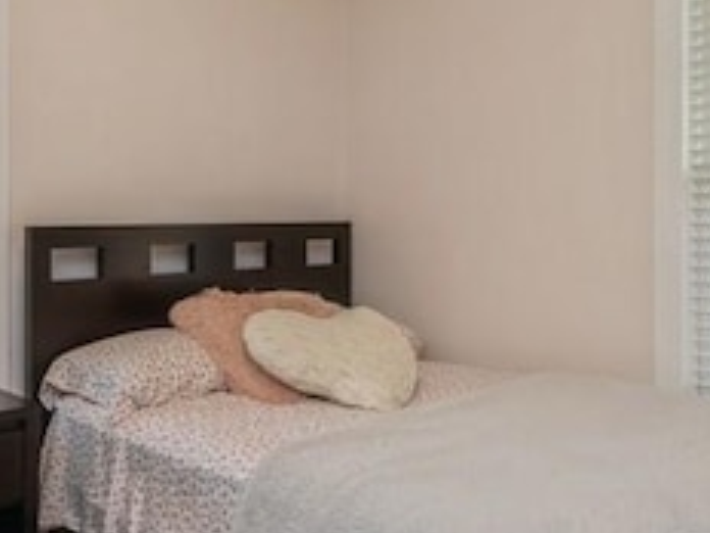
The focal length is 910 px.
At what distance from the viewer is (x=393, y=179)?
3.78 meters

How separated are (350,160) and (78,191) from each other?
1.30m

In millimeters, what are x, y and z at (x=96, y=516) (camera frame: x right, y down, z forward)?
(-736, 702, 2573)

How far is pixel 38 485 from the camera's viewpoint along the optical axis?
8.15 feet

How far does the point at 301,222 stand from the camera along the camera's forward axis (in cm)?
375

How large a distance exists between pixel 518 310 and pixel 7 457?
1.85m

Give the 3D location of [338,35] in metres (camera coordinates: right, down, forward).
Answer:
(-0.08, -1.01, 3.93)

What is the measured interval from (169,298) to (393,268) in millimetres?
1001

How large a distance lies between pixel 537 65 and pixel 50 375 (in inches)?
78.1

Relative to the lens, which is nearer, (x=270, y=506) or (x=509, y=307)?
(x=270, y=506)

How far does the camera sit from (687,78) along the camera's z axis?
9.60ft

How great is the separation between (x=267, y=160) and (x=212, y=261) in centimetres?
55

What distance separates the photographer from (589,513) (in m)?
1.71

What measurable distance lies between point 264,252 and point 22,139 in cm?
105

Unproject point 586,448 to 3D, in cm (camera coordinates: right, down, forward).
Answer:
(52, 41, 213)

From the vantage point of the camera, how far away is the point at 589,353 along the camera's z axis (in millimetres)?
3186

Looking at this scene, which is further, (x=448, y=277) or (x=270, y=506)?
(x=448, y=277)

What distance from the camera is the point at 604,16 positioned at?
10.2 ft

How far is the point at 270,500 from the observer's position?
2.03m

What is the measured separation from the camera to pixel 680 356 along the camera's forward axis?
295 centimetres
